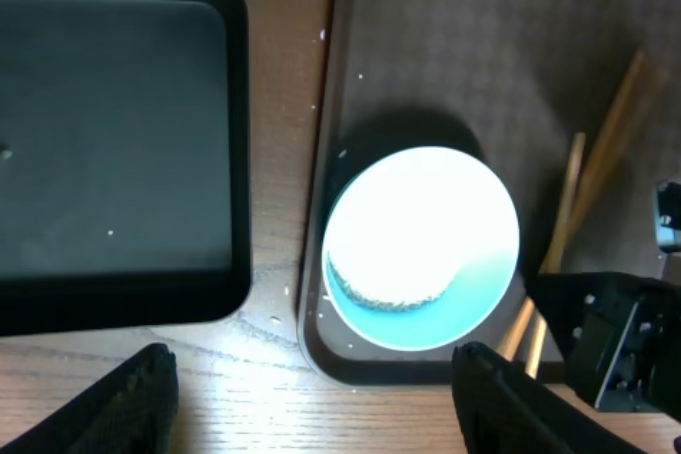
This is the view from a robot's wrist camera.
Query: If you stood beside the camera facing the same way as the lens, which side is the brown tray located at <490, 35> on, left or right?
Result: Right
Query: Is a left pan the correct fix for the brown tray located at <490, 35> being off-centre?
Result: No
